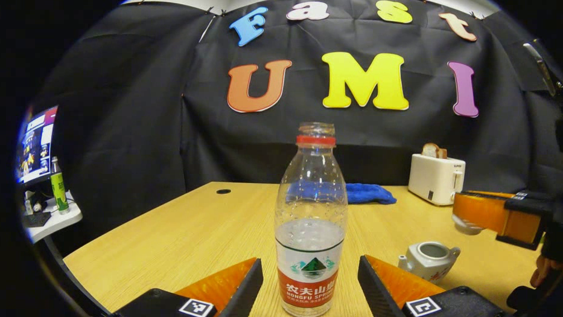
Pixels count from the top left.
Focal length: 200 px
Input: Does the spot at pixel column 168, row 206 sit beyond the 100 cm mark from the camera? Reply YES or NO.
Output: NO
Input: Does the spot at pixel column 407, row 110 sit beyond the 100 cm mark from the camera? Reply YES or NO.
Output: NO
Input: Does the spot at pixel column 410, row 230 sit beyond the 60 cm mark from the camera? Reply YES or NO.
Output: NO
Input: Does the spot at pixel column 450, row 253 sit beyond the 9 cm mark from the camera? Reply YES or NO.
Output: YES
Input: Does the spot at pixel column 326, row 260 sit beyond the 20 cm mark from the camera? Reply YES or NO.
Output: NO
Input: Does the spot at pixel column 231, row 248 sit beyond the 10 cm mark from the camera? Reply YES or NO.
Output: YES
